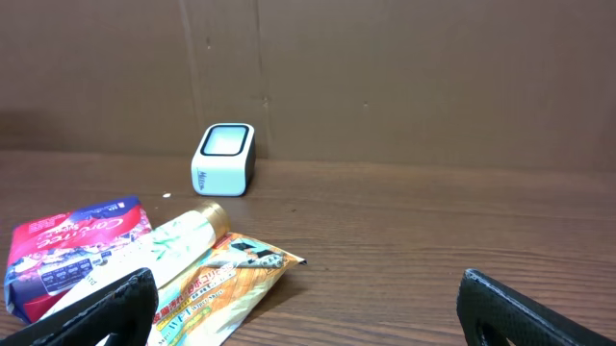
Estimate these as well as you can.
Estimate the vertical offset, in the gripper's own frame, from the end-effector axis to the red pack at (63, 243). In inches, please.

The up/down offset of the red pack at (63, 243) from the tool axis, in gripper coordinates, is 5.0 in down.

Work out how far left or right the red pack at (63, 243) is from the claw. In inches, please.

The off-center distance of the red pack at (63, 243) from the gripper centerline is 9.8 in to the left.

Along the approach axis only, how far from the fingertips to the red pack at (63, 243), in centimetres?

Along the gripper's pointing direction, the red pack at (63, 243) lies ahead of the fingertips by 18.3 cm.

